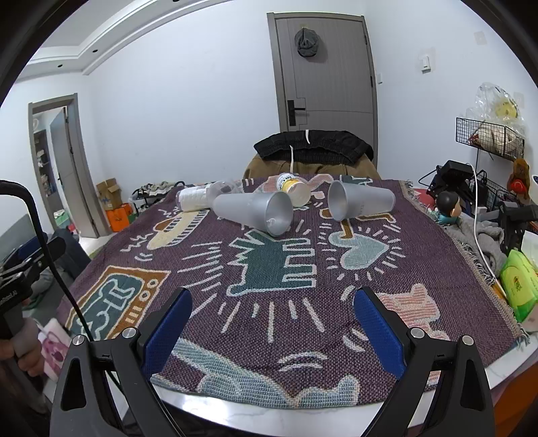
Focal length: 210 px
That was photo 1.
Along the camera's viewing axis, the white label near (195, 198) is 21.4 inches out.
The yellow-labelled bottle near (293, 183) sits 19.7 inches from the camera.
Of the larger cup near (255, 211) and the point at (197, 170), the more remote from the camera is the point at (197, 170).
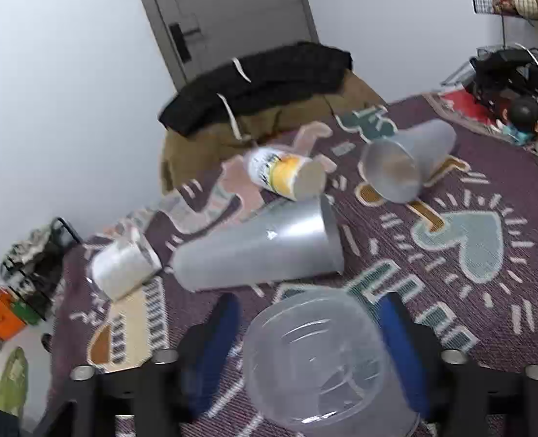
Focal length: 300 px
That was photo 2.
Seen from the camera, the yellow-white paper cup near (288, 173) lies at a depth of 15.4 inches.
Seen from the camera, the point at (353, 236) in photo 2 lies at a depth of 13.5 inches.
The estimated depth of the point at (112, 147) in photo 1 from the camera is 72.0 inches.
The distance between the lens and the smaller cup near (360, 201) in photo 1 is 15.6 inches.
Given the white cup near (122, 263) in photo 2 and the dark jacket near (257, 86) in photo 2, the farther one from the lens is the dark jacket.
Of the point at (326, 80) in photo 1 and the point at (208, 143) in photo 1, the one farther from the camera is the point at (208, 143) in photo 1.
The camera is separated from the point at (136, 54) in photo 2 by 52.6 inches.
